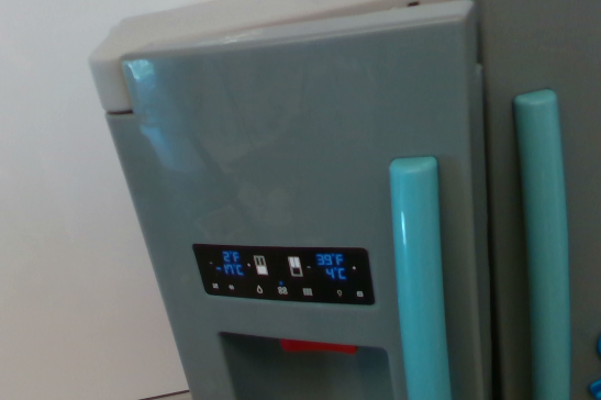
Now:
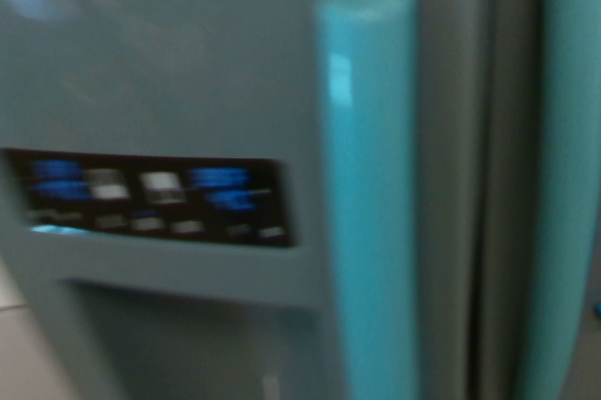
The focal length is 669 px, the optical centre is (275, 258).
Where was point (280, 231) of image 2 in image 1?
[361, 294]
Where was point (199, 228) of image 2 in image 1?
[312, 292]
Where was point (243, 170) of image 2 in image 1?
[340, 255]
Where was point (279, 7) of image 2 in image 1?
[368, 169]
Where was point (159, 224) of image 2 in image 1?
[288, 291]
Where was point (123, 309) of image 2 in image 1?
[249, 360]
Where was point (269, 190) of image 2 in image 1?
[355, 267]
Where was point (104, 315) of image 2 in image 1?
[238, 362]
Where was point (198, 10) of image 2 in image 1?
[326, 170]
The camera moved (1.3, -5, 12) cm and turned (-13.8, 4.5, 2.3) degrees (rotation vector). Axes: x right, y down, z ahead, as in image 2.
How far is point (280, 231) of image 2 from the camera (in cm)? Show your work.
Match in image 1: (361, 294)
Lens distortion: small
Corrected for the turn = (361, 294) rotated by (13.8, -4.5, -2.3) degrees = (307, 129)
Parallax in y = 129 - 231 = -102 px
Pixels from centre = 129 - 258 = -129 px
Depth = (focal length · move down - pixels from centre · move ahead) / parallax = (669 · (-5) - (-129) · 12) / (-102) = (-3345 - (-1548)) / (-102) = -1797 / (-102) = 17.6 cm
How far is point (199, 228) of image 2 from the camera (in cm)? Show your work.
Match in image 1: (312, 292)
Lens distortion: small
Corrected for the turn = (312, 292) rotated by (13.8, -4.5, -2.3) degrees = (257, 129)
Parallax in y = 129 - 228 = -99 px
Pixels from centre = 129 - 258 = -129 px
Depth = (focal length · move down - pixels from centre · move ahead) / parallax = (669 · (-5) - (-129) · 12) / (-99) = (-3345 - (-1548)) / (-99) = -1797 / (-99) = 18.2 cm
